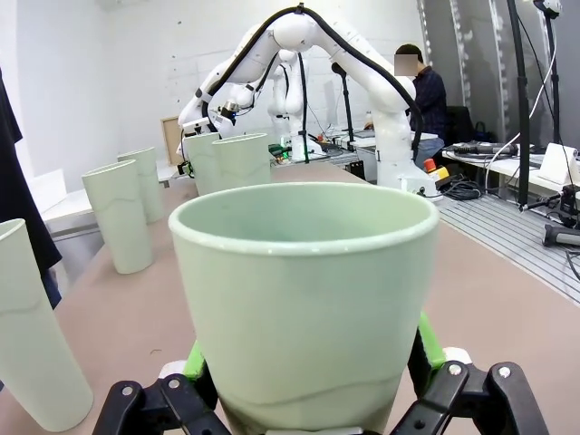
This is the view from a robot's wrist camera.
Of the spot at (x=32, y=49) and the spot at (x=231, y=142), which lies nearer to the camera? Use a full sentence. Of the spot at (x=32, y=49) and the spot at (x=231, y=142), the shallower in depth is the spot at (x=231, y=142).
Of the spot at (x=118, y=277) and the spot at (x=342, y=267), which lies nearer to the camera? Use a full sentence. Of the spot at (x=118, y=277) and the spot at (x=342, y=267), the shallower in depth is the spot at (x=342, y=267).
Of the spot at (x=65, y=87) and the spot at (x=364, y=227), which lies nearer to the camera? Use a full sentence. Of the spot at (x=65, y=87) and the spot at (x=364, y=227), the shallower in depth is the spot at (x=364, y=227).
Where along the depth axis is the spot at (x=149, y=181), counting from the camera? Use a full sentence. The estimated depth of the spot at (x=149, y=181) from the camera is 26.2 in.
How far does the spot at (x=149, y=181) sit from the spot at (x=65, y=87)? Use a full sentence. From the spot at (x=65, y=87) to the spot at (x=149, y=181) it is 84.6 in.
